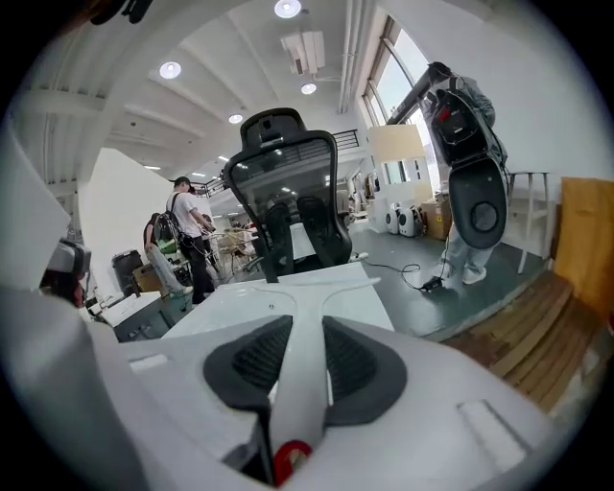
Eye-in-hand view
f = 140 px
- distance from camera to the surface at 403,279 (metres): 1.07
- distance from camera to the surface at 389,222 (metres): 2.24
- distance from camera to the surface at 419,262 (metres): 1.22
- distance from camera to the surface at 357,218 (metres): 4.36
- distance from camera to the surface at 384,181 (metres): 2.36
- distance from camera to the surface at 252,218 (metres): 0.69
